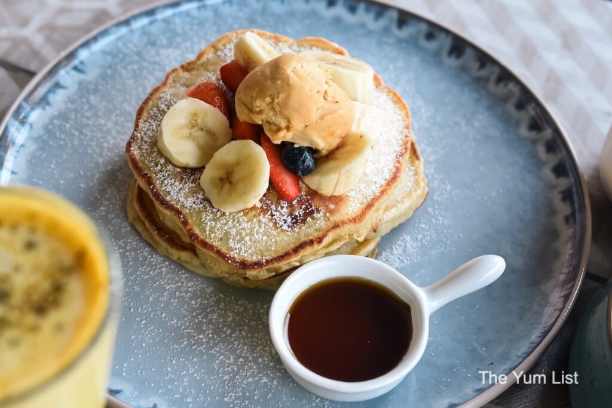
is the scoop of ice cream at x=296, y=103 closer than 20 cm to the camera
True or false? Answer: False
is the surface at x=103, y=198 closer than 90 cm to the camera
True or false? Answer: True
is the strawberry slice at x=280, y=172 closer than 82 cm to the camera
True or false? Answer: True
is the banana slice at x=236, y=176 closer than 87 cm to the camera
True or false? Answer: True
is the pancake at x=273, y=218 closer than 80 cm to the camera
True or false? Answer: True
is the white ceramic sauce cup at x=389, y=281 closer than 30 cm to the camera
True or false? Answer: False
